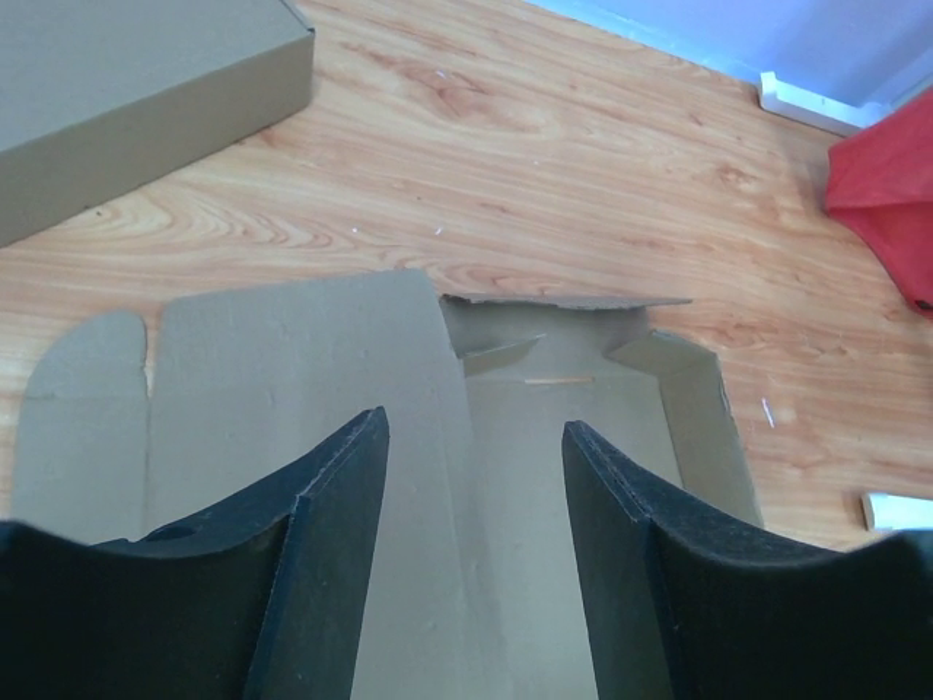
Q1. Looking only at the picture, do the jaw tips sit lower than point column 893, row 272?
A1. Yes.

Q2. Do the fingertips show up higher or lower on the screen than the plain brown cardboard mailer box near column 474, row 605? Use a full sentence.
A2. In the shot, the fingertips appear higher than the plain brown cardboard mailer box near column 474, row 605.

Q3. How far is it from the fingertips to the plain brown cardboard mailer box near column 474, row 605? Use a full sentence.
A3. The plain brown cardboard mailer box near column 474, row 605 is located 7.4 in from the end effector's fingertips.

